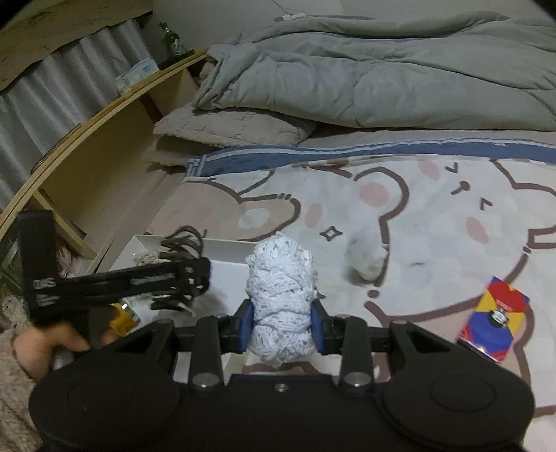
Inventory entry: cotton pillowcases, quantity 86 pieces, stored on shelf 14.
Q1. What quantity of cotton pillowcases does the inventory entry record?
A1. The entry records 86 pieces.

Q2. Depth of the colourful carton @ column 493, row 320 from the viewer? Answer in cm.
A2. 20

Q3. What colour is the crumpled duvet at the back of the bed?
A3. The duvet is grey-green.

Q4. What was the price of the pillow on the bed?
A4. The photograph cannot tell.

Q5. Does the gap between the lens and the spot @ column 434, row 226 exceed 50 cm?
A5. No

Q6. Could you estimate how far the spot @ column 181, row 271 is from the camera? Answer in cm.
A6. 20

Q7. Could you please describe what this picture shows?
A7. A black gripper is positioned over a bed with a patterned sheet, on which lie a bundled white item, a small colourful packet and an open white container, with bedding and a wooden ledge behind them.

